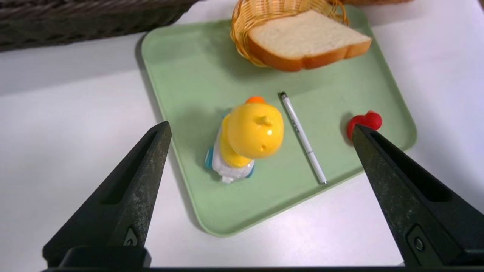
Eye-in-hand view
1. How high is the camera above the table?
11.6 in
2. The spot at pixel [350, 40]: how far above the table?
3.5 in
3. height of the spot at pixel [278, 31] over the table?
2.2 in
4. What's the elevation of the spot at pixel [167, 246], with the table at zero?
0.0 in
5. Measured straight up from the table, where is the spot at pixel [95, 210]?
8.4 in
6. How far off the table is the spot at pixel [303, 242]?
0.0 in
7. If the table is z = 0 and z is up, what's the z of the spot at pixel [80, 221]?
8.5 in
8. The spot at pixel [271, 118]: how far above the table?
4.8 in
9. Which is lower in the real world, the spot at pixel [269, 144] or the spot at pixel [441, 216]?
the spot at pixel [269, 144]
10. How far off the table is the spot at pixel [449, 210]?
9.5 in
